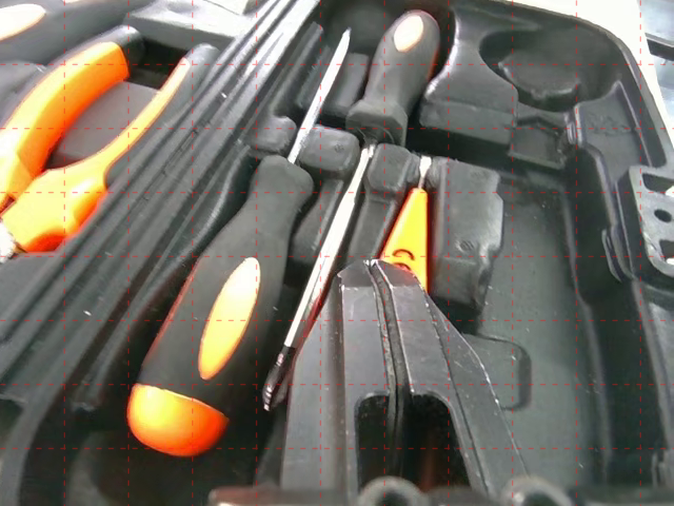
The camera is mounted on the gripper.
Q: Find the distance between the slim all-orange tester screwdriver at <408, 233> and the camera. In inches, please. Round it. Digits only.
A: 5
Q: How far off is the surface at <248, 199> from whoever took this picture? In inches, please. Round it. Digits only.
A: 5
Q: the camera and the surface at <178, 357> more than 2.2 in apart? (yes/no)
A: Yes
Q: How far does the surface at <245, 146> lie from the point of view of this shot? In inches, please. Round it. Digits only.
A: 5
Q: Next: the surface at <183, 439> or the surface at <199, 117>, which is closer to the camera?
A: surface at <183, 439>
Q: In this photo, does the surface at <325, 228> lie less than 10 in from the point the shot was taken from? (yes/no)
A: Yes
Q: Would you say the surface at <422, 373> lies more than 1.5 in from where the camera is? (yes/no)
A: Yes
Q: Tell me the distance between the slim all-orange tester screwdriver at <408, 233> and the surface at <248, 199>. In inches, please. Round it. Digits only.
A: 2
